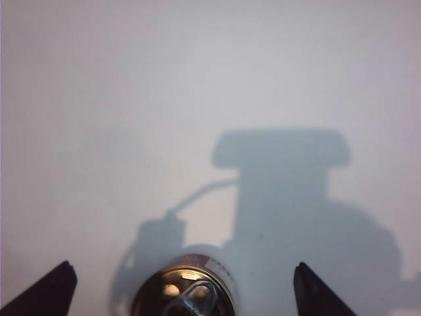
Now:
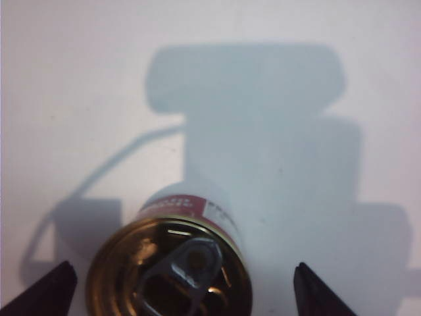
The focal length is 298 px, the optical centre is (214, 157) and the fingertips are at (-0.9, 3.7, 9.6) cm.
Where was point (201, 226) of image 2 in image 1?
[203, 272]
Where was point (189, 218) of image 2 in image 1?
[196, 267]
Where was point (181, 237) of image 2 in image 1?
[191, 281]
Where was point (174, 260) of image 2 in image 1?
[185, 296]
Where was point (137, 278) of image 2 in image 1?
[161, 309]
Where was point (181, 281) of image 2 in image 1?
[190, 311]
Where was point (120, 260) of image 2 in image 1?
[151, 296]
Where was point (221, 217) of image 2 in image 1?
[219, 269]
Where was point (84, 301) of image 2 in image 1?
out of view
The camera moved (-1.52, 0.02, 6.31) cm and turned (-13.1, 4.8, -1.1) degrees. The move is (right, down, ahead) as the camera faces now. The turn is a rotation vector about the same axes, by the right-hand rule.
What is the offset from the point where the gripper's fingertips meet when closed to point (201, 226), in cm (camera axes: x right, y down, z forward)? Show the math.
In image 1: (203, 272)
Lens distortion: small
With the camera's turn undone = (203, 272) rotated by (13.1, -4.8, 1.1) degrees = (178, 199)
Parallax in y = 199 - 226 = -27 px
Pixels from centre = 199 - 157 = 42 px
Depth = (focal length × move down - pixels from centre × move ahead) / parallax = (298 × 0.02 - 42 × 6.31) / (-27) = (5.96 - 265.02) / (-27) = -259.06 / (-27) = 9.6 cm
Right of the camera = (x - centre x) × depth / focal length = (201 - 214) × 9.6 / 298 = -0.4 cm
Down from the camera = (y - centre y) × depth / focal length = (226 - 157) × 9.6 / 298 = 2.2 cm
From the fingertips = (right, down, depth) - fingertips = (-0.4, 2.2, 9.6) - (-0.9, 3.7, 9.6) = (0.5, -1.5, 0.0) cm
Between the fingers? maybe
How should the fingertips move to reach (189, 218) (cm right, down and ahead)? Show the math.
In image 1: (196, 267)
Lens distortion: small
With the camera's turn undone = (196, 267) rotated by (13.1, -4.8, 1.1) degrees = (171, 194)
Parallax in y = 194 - 218 = -24 px
Pixels from centre = 194 - 157 = 37 px
Depth = (focal length × move down - pixels from centre × move ahead) / parallax = (298 × 0.02 - 37 × 6.31) / (-24) = (5.96 - 233.47) / (-24) = -227.51 / (-24) = 9.5 cm
Right of the camera = (x - centre x) × depth / focal length = (189 - 214) × 9.5 / 298 = -0.8 cm
Down from the camera = (y - centre y) × depth / focal length = (218 - 157) × 9.5 / 298 = 1.9 cm
From the fingertips = (right, down, depth) - fingertips = (-0.8, 1.9, 9.5) - (-0.9, 3.7, 9.6) = (0.1, -1.8, -0.1) cm
Between the fingers? maybe
